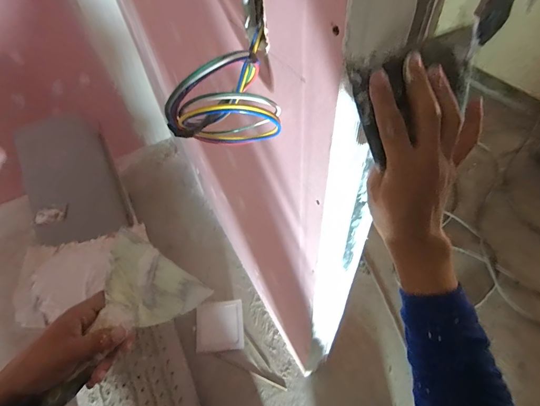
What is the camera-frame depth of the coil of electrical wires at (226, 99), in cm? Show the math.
Edge pixels: (164, 107), (279, 108)
Actual size across the line of sight ≈ 13.1 cm
Apparent size = √((279 - 164)² + (108 - 107)²) = 115 px
Focal length ≈ 320 px
Depth = focal length · actual size / apparent size = 320 · 13.1 / 115 = 36.5 cm
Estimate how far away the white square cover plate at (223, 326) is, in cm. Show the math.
Edge pixels: (219, 301), (219, 351)
Actual size across the line of sight ≈ 23.8 cm
Apparent size = 351 - 301 = 50 px
Depth = focal length · actual size / apparent size = 320 · 23.8 / 50 = 152.3 cm
